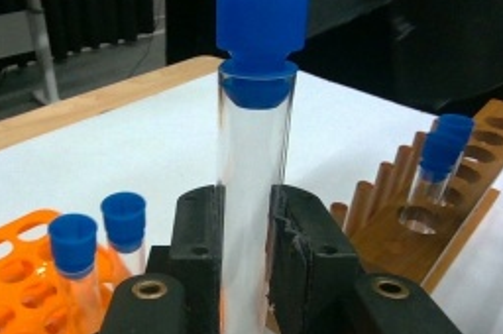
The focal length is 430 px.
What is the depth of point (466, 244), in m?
0.327
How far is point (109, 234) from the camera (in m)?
0.158
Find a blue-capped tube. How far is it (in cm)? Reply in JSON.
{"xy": [260, 6], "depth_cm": 5.9}
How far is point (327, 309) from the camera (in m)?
0.076
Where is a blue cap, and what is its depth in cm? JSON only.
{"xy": [124, 203], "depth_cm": 15.8}
